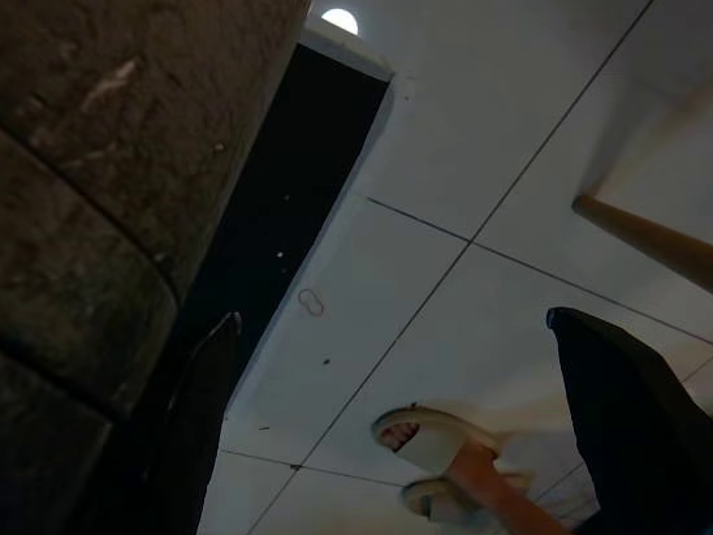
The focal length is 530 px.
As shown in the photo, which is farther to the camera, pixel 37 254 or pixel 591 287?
pixel 591 287

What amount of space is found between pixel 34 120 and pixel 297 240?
2.327ft

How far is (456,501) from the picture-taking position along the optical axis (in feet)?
4.071

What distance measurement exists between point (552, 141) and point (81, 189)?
75.7 cm

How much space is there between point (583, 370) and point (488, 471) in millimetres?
1118

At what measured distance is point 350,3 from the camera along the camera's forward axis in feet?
2.041

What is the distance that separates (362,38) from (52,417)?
651 millimetres

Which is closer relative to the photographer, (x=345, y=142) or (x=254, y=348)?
(x=345, y=142)

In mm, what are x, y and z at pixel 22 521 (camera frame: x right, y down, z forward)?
(-37, 28, 61)

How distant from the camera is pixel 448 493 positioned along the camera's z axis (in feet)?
4.009

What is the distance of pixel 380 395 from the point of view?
100.7cm

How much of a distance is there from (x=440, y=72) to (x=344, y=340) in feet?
1.510

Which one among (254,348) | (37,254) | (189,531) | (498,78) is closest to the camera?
(37,254)

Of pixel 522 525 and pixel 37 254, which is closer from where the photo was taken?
pixel 37 254

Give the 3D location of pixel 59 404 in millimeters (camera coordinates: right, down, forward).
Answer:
(-35, 16, 63)

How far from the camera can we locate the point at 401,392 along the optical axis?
1.007 metres

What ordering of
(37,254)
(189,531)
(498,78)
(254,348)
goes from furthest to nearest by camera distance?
1. (254,348)
2. (498,78)
3. (189,531)
4. (37,254)

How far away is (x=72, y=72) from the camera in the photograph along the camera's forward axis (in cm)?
6.4

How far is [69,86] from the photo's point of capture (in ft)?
0.208

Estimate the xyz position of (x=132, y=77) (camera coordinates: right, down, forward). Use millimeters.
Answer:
(-29, -25, 69)

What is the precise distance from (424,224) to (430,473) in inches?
25.08

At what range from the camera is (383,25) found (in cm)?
63.8

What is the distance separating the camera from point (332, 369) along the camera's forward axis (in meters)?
0.954
